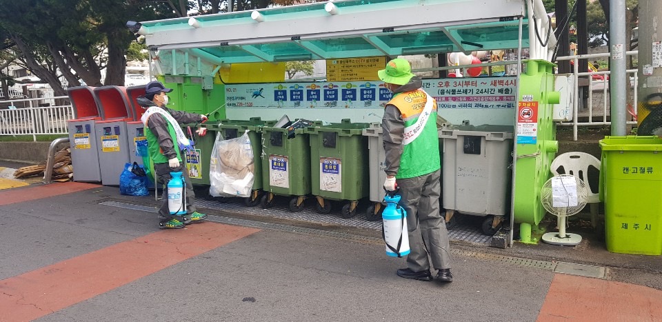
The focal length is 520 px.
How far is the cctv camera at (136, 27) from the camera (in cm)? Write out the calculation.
Opposite edges: (125, 25), (146, 30)
Actual size ~ 31.2 cm
Apparent size = sqrt((146 - 125)**2 + (30 - 25)**2) = 22 px
Distance = focal length * actual size / apparent size = 520 * 31.2 / 22 = 737.5 cm
